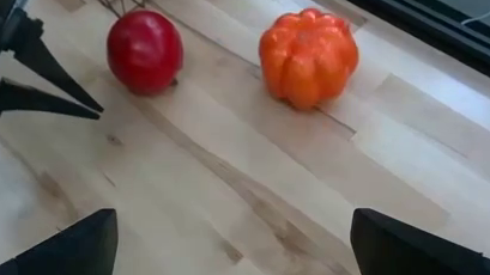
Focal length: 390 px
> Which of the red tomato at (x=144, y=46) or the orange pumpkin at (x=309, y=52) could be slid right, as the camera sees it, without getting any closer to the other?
the orange pumpkin
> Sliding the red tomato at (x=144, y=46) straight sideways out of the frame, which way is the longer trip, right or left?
right
